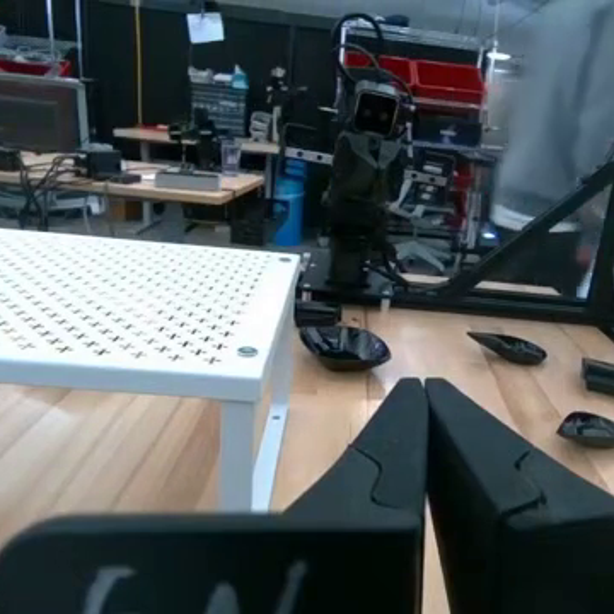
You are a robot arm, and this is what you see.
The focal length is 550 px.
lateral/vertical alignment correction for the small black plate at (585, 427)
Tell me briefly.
Move the gripper 7 inches to the right and 8 inches down.
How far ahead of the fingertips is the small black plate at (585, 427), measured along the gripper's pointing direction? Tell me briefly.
About 13 inches.
